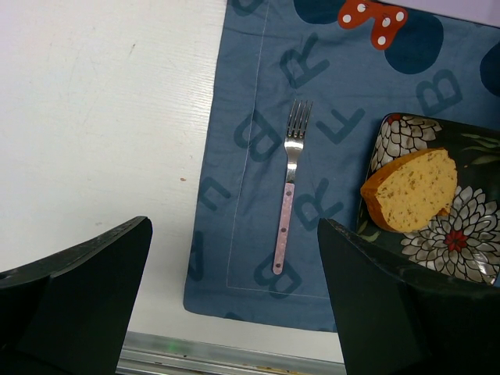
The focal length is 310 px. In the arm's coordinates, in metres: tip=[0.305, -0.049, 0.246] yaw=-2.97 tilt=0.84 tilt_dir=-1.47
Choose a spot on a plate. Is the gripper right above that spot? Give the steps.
Plate: pixel (458, 244)
Going straight down, the gripper lands at: (226, 195)
Error right in the image ≈ 0.295 m
Error up in the image ≈ -0.063 m
Image right, in the arm's axes = (cos(yaw), sin(yaw)) = (cos(-2.97), sin(-2.97)) = (-0.985, -0.171)
Image up, in the arm's axes = (-sin(yaw), cos(yaw)) = (0.171, -0.985)
Move = error right · image right + error up · image up = 0.295 · (-0.985, -0.171) + (-0.063) · (0.171, -0.985) = (-0.301, 0.012) m
New position = tip + move = (0.305, -0.049) + (-0.301, 0.012) = (0.004, -0.037) m
Distance to move = √((-0.301)² + 0.012²) = 0.301 m
Lined up (within 0.02 m)? 0.301 ≥ 0.02, so no
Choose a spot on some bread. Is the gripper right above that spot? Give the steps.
Bread: pixel (412, 189)
Going straight down, the gripper lands at: (226, 195)
Error right in the image ≈ 0.210 m
Error up in the image ≈ 0.008 m
Image right, in the arm's axes = (cos(yaw), sin(yaw)) = (cos(-2.97), sin(-2.97)) = (-0.985, -0.171)
Image up, in the arm's axes = (-sin(yaw), cos(yaw)) = (0.171, -0.985)
Move = error right · image right + error up · image up = 0.210 · (-0.985, -0.171) + 0.008 · (0.171, -0.985) = (-0.205, -0.044) m
New position = tip + move = (0.305, -0.049) + (-0.205, -0.044) = (0.100, -0.093) m
Distance to move = √((-0.205)² + (-0.044)²) = 0.210 m
Lined up (within 0.02 m)? 0.210 ≥ 0.02, so no
